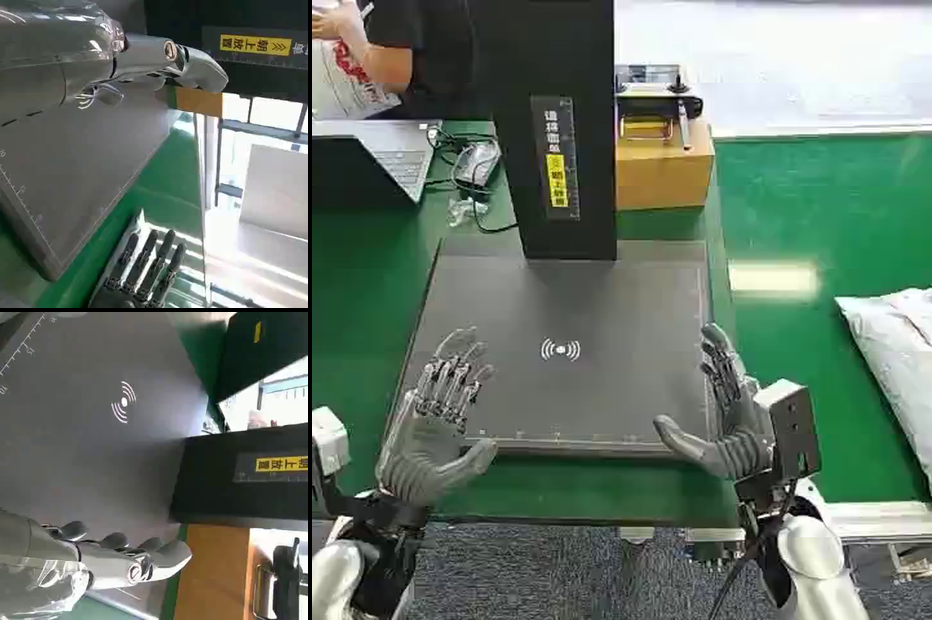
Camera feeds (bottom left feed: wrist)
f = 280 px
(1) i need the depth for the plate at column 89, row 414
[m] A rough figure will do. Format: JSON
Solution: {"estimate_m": 0.29}
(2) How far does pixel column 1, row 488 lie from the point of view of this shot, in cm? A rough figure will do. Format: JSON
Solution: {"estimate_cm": 20}
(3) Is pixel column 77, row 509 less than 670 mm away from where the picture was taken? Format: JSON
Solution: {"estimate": true}
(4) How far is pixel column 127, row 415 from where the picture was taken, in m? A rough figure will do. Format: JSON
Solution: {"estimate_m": 0.35}
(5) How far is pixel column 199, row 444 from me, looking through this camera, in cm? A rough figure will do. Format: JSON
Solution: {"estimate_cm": 47}
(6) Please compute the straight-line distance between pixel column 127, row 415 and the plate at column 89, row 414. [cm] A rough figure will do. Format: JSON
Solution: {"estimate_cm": 7}
